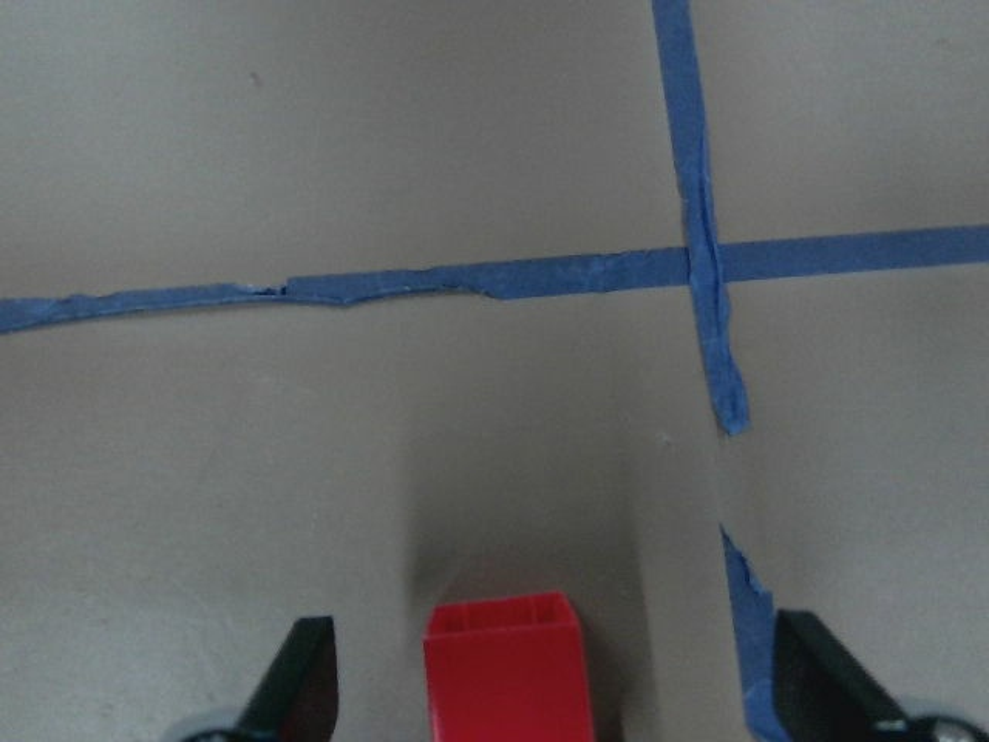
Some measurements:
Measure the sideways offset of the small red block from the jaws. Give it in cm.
1.0 left

